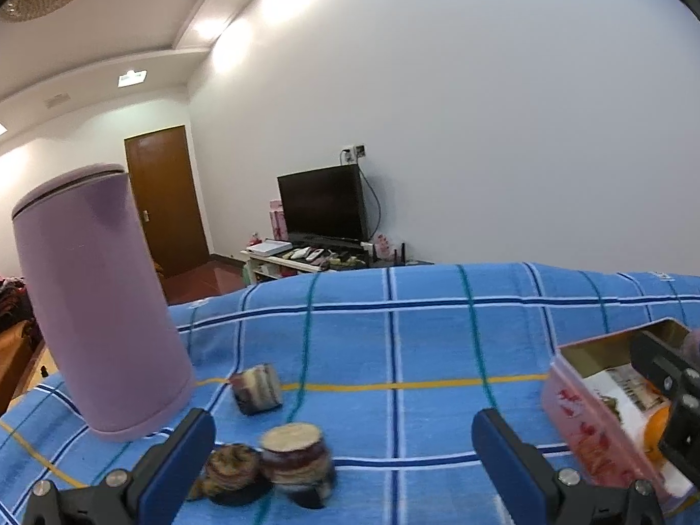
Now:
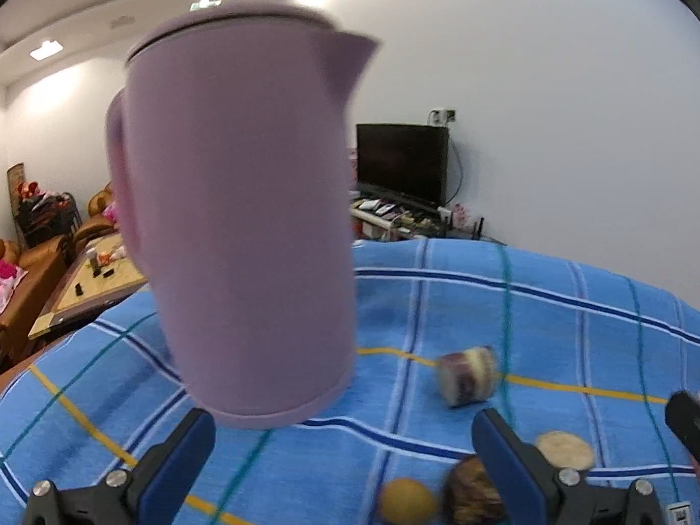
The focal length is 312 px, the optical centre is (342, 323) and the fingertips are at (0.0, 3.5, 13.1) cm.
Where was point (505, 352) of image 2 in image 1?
[305, 365]
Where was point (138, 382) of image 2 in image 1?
[61, 420]
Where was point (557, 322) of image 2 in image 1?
[363, 328]
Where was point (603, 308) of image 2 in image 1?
[417, 302]
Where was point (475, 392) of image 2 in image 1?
[253, 400]
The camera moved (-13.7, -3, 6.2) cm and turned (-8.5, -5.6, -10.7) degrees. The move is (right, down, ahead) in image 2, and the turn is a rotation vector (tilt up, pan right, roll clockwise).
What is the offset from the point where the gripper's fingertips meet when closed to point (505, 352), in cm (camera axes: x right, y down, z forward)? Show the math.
Match in image 1: (305, 365)
Lens distortion: too large to triangulate
Depth ≈ 22.0 cm
Right of the camera ≈ 12.9 cm
Down from the camera ≈ 2.3 cm
From the fingertips = (right, down, depth) - fingertips = (12.9, 2.3, 22.0) - (0.0, 3.5, 13.1) = (12.9, -1.2, 8.9) cm
Is that point where the fingertips would close? no
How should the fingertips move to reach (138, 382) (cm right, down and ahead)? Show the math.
Match in image 1: (61, 420)
Lens distortion: too large to triangulate
Depth ≈ 19.6 cm
Right of the camera ≈ -15.4 cm
Down from the camera ≈ 4.5 cm
From the fingertips = (right, down, depth) - fingertips = (-15.4, 4.5, 19.6) - (0.0, 3.5, 13.1) = (-15.4, 1.0, 6.5) cm
Is that point where the fingertips would close? no
